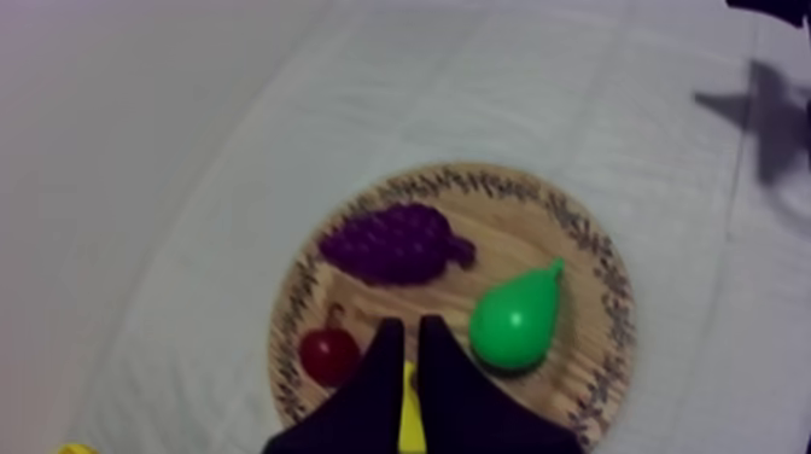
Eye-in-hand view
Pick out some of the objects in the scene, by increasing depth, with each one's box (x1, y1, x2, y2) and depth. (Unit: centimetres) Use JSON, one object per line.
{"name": "green toy pear", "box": [469, 258, 564, 371], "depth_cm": 32.3}
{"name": "red toy cherry", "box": [298, 303, 361, 386], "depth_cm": 37.3}
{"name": "purple toy grapes", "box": [320, 203, 475, 285], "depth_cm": 39.0}
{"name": "round wooden plate", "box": [268, 163, 635, 449], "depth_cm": 42.0}

